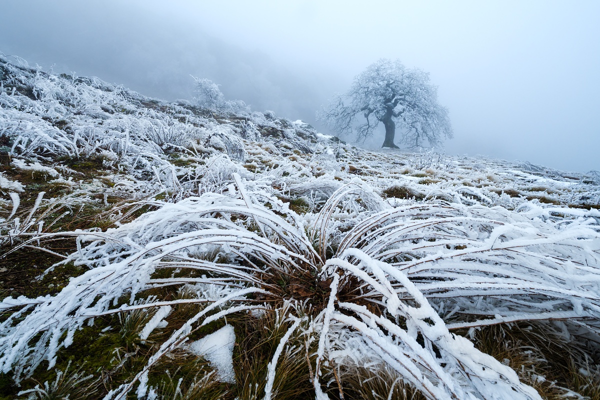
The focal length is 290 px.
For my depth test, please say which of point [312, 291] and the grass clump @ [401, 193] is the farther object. the grass clump @ [401, 193]
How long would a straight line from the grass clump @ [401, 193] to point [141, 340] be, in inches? about 95.5 in
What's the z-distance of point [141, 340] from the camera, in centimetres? about 84.3 cm
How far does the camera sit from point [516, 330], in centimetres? about 91.6 cm
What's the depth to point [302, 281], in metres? about 1.040 m
